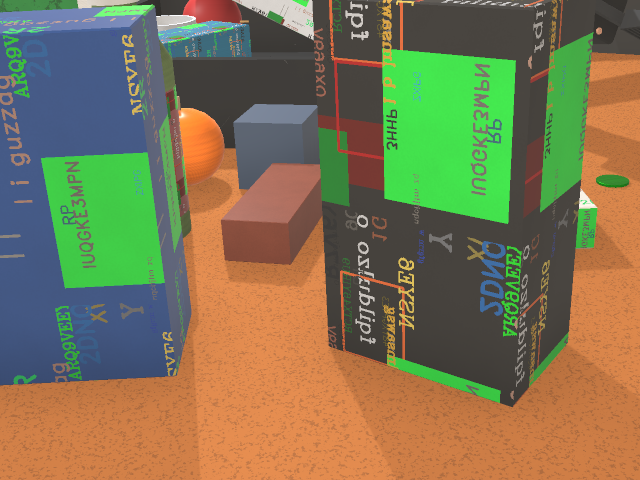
Checking: how far is the block near [274, 215] from my camera right now?
A) 84.3 cm
B) 30.1 cm
C) 50.3 cm
C
What's the distance from my viewpoint to the coin near [612, 181]?
A) 106.6 cm
B) 60.1 cm
C) 19.1 cm
D) 33.8 cm
B
So which is further, point [200, 41] or the cube near [275, 139]?
A) point [200, 41]
B) the cube near [275, 139]
A
